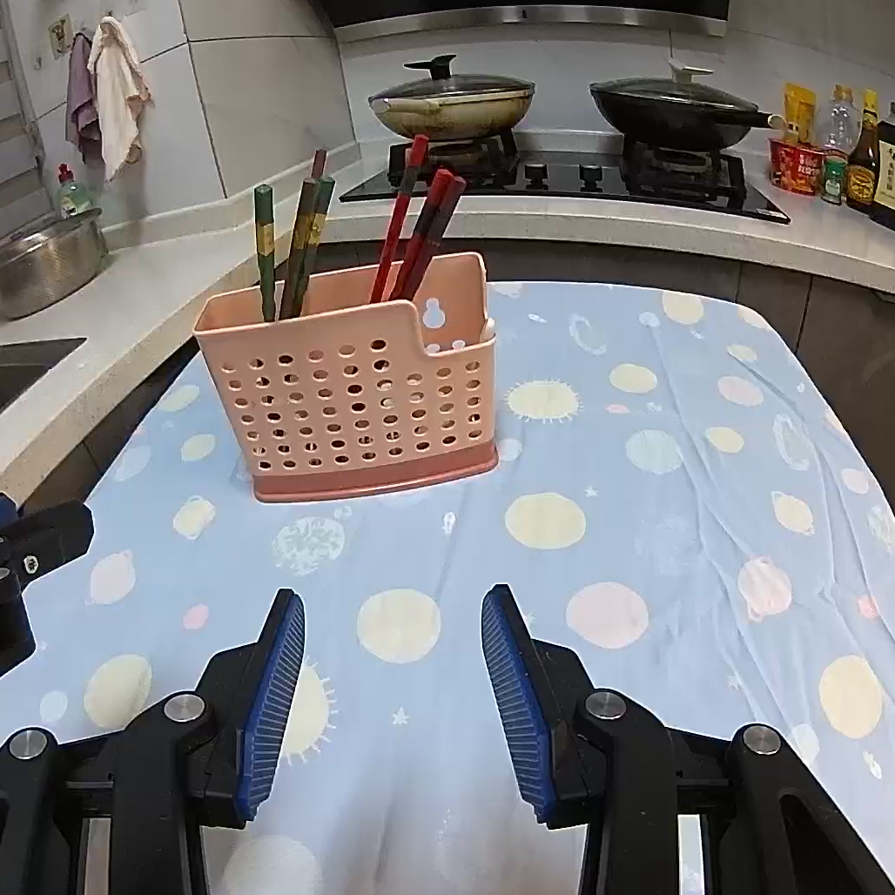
> In the wrist camera's frame, what's the left/right, up/down and forward/back translation from the basket seen at (338,399) to the red chopstick seen at (459,182)? (Unit: cm)
right: 6.8 centimeters, up: 10.2 centimeters and back: 9.1 centimeters
> Is the basket seen at (338,399) narrow enough to fit between the fingers when they open to 30 centimeters?
yep
> Where the stove seen at (648,174) is the reference, is the red chopstick seen at (459,182) right or left of it in the photo?
left
> Is the red chopstick seen at (459,182) a place that the stove seen at (648,174) reaches by moving closer to the camera or farther from the camera?
closer
